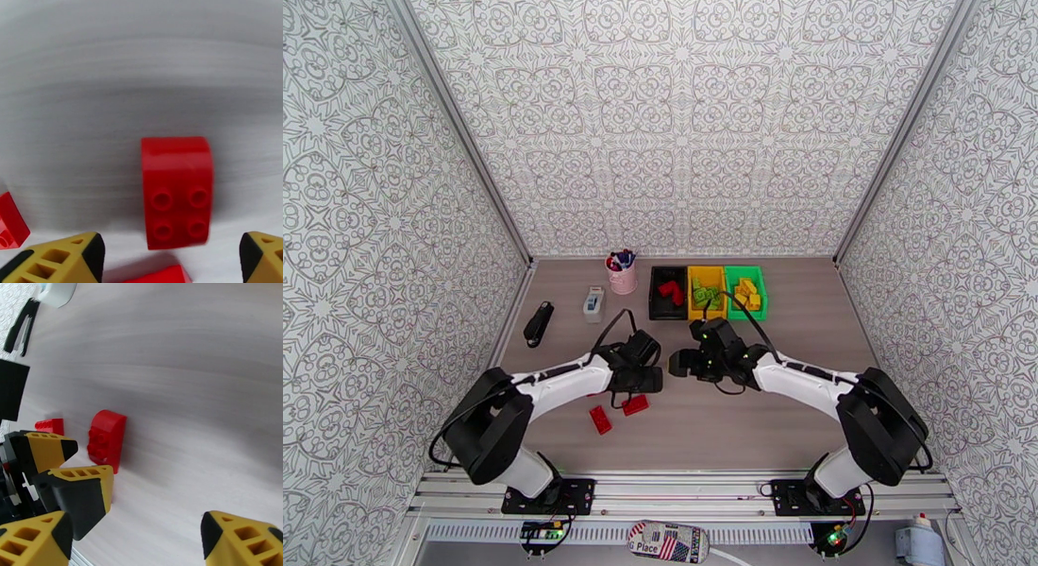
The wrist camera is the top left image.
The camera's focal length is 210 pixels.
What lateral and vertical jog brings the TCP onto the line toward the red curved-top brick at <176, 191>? 0.2 cm to the right, 2.9 cm up
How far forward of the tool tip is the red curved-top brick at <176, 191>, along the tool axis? 0.9 cm
